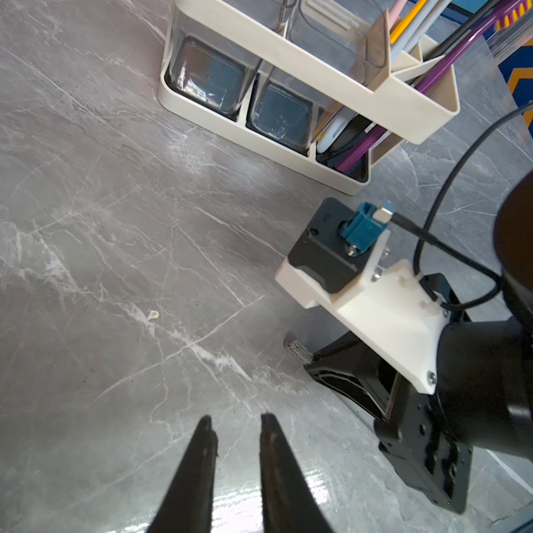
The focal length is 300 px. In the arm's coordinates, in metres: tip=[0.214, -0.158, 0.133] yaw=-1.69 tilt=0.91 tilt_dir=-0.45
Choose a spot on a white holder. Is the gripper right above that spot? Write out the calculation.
White holder: pixel (387, 309)
Going straight down, the gripper lands at: (169, 408)
Gap right in the image ≈ 0.083 m
Gap up in the image ≈ 0.046 m
Image right, in the arm's axes = (cos(yaw), sin(yaw)) = (cos(-1.69), sin(-1.69)) = (-0.119, -0.993)
Image up, in the arm's axes = (-sin(yaw), cos(yaw)) = (0.993, -0.119)
Move = gap right * image right + gap up * image up = 0.083 * (-0.119, -0.993) + 0.046 * (0.993, -0.119) = (0.036, -0.088) m
Target = tip + move = (0.214, -0.158) + (0.036, -0.088) = (0.250, -0.246) m
Length of the move = sqrt(0.036^2 + (-0.088)^2) = 0.095 m
Lined up (within 0.02 m)? 0.095 >= 0.02, so no
